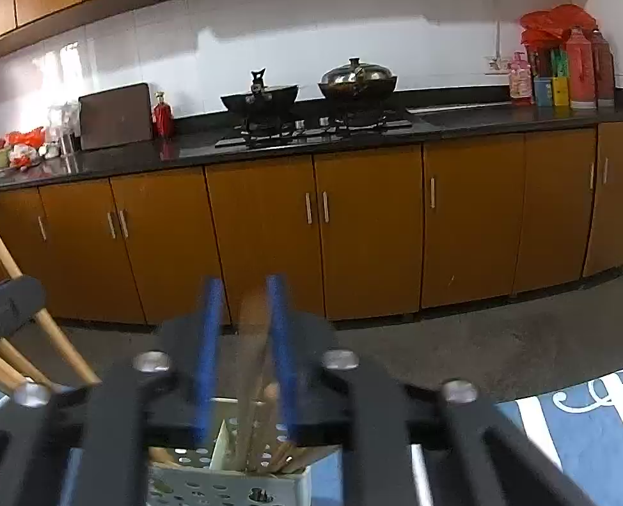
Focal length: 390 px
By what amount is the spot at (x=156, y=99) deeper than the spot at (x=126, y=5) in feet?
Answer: 1.0ft
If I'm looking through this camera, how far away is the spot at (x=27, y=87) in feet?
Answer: 5.4ft
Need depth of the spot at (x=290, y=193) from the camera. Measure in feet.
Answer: 4.4ft
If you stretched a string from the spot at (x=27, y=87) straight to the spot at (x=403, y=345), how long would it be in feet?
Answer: 7.7ft
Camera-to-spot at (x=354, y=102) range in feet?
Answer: 4.7ft
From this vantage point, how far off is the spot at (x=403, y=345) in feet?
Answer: 4.7ft
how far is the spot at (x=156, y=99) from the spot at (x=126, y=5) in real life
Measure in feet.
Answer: 1.6ft
